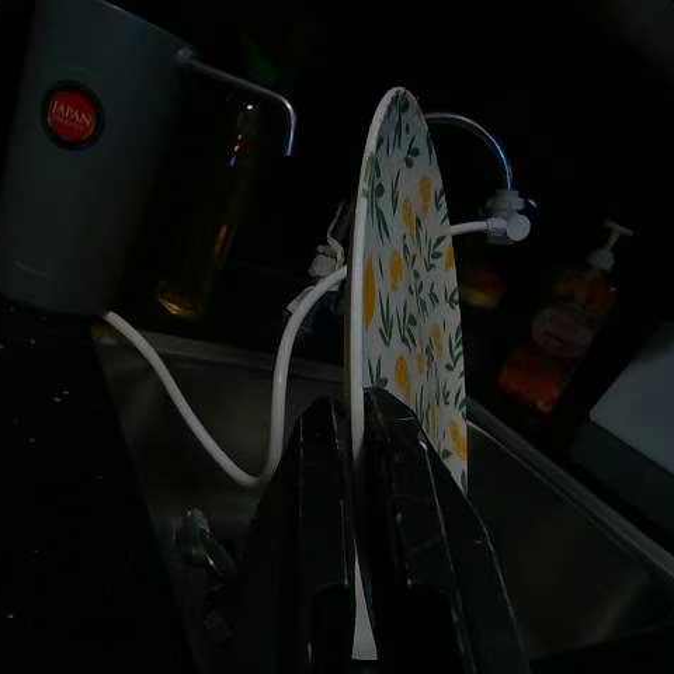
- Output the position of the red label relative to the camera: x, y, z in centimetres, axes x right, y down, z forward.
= -17.3, -16.0, 42.2
